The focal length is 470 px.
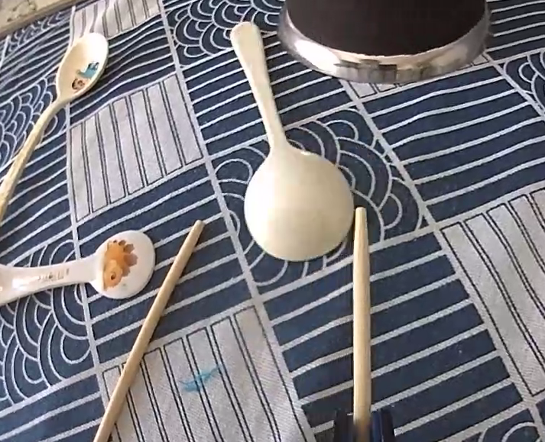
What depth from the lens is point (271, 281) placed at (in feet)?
0.59

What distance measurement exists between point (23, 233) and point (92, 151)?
0.06 metres

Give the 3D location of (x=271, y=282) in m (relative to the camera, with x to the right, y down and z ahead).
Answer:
(0.000, 0.023, 0.179)

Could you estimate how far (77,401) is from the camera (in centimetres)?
17.6

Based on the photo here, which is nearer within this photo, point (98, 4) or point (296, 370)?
point (296, 370)

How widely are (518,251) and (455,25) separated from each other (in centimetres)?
11.6

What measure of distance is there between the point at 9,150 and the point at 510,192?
11.33 inches

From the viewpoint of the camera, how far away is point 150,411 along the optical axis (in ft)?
0.55

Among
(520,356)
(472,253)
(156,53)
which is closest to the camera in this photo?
(520,356)

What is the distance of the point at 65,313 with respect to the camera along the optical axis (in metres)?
0.20

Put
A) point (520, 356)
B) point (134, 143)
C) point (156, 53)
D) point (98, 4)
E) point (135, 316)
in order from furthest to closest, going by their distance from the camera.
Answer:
point (98, 4)
point (156, 53)
point (134, 143)
point (135, 316)
point (520, 356)

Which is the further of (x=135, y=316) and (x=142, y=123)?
(x=142, y=123)

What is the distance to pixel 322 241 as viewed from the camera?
6.98 inches

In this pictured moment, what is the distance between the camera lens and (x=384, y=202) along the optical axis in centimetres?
18.3

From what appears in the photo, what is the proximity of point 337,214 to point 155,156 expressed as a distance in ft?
0.33

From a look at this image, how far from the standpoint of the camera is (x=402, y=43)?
0.20 m

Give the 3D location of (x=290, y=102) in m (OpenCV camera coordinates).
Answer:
(0.007, -0.058, 0.225)

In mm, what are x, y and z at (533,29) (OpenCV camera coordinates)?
(137, -115, 219)

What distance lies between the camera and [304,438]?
146 millimetres

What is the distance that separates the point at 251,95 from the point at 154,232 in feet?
0.28

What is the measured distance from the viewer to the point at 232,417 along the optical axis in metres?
0.16

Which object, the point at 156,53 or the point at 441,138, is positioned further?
the point at 156,53
